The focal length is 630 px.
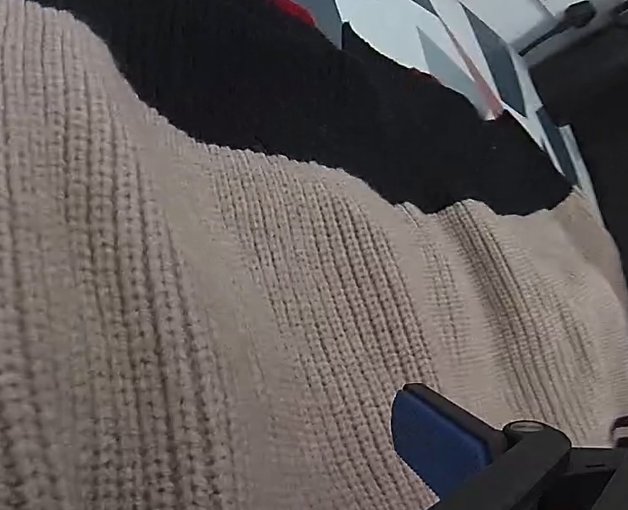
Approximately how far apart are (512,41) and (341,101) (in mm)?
524

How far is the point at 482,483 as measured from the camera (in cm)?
8.4

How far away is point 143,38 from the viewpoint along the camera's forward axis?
19.3 centimetres

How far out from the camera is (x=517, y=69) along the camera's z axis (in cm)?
67.4

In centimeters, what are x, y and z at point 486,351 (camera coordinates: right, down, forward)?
(7.4, 4.1, 26.2)

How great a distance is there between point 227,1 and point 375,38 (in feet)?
0.633

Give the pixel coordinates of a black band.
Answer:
[190, 51]

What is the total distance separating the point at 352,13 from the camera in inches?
15.41

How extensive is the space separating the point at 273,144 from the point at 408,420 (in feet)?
0.400

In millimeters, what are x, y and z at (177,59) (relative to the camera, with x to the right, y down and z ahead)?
(-44, -66, 203)

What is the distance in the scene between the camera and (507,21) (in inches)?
26.28

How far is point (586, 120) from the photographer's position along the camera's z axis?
0.771 metres

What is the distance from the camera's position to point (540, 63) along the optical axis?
0.700m

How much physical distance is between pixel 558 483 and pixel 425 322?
0.464ft

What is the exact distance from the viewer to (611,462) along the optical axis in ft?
0.309
